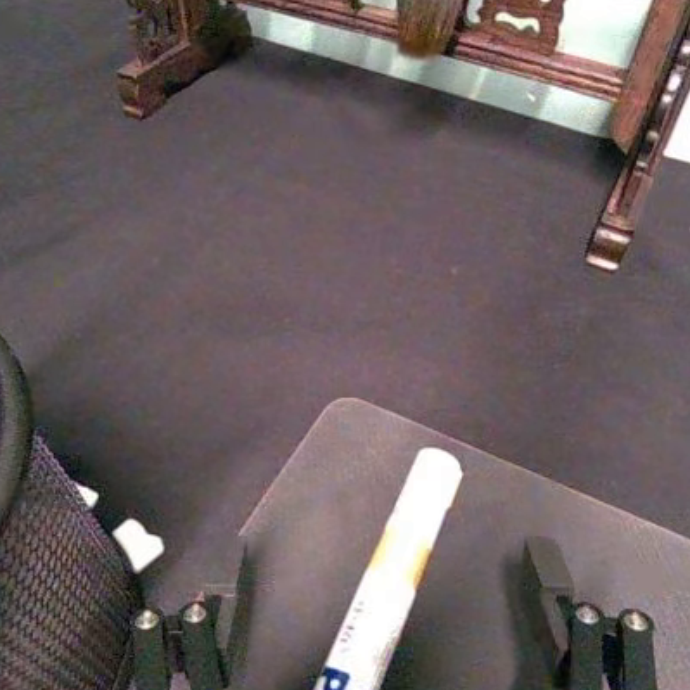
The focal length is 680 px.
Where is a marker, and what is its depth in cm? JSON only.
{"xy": [355, 666], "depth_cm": 16.6}
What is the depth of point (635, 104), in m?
0.271
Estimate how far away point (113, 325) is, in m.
0.260
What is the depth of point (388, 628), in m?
0.174
